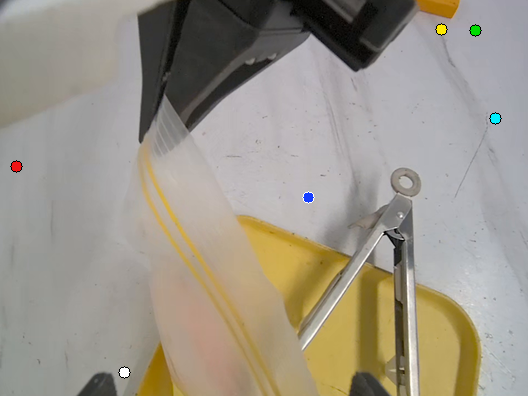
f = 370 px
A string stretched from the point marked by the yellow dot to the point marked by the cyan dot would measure 11.1 cm.
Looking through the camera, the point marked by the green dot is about 42.4 cm away.
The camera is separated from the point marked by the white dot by 27.8 cm.
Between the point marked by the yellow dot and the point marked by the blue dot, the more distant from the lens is the point marked by the yellow dot.
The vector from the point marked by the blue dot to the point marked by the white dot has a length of 20.2 cm.
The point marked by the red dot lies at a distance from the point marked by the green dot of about 49.4 cm.
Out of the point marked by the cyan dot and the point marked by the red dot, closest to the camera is the point marked by the red dot.
